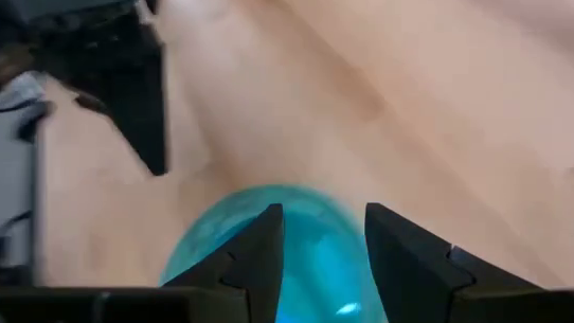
Distance of the spot at (149, 273) from the lens in centimeters?

around 27.0 cm

Is the spot at (279, 247) nearer the camera than the spot at (174, 217), or is it the reverse?

the spot at (279, 247)

is the spot at (71, 192) behind the spot at (318, 114) depth-wise
Return a boolean.

true

Depth-wise, the spot at (110, 210) or the spot at (557, 120): which comes first?

the spot at (557, 120)

Roughly how far is the spot at (174, 217) from the spot at (110, 210) in the actual scene in centimeters?

around 7.9 cm

